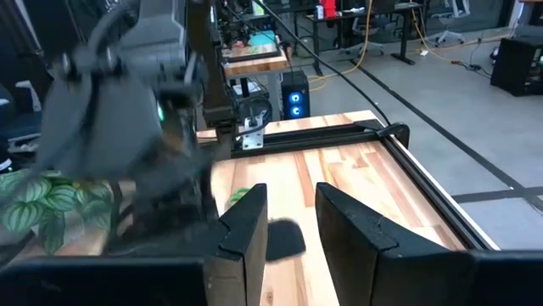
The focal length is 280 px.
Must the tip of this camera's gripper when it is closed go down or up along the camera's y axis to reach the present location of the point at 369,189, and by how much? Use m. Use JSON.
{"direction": "down", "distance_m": 0.052}

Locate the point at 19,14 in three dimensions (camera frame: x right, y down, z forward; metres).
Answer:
(-0.480, -0.263, 0.528)

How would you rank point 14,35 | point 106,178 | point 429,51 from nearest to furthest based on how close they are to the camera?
point 106,178
point 14,35
point 429,51

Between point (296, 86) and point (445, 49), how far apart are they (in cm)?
358.3

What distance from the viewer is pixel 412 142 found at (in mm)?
2292

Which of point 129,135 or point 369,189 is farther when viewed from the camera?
point 369,189

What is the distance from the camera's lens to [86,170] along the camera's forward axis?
5.52 inches

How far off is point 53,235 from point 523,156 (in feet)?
8.582

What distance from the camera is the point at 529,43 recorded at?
2.588 meters

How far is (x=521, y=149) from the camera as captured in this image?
6.617 ft

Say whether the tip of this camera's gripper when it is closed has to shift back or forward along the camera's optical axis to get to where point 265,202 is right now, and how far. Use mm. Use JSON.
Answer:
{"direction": "back", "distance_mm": 20}

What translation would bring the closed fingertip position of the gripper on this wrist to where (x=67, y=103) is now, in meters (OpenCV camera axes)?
(-0.120, -0.045, 0.040)

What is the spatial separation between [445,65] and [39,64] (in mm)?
4657

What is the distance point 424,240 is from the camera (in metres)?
0.063

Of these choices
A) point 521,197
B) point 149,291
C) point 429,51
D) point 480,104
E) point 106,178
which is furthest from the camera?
point 429,51

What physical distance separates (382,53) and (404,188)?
499.5 centimetres

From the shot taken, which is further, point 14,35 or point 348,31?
point 348,31

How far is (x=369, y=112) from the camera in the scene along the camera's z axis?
0.784 metres

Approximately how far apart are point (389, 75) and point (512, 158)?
7.333 ft

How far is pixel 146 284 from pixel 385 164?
23.80 inches

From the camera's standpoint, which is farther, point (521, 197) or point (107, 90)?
point (521, 197)

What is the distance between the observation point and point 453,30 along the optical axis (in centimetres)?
484.8

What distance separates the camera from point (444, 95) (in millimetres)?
3042

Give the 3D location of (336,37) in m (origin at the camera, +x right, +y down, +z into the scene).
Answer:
(1.183, -2.001, 4.860)

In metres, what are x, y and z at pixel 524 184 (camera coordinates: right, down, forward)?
(1.591, 0.204, 1.701)

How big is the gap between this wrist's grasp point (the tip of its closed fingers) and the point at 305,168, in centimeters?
50.1

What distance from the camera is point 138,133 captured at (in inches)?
5.76
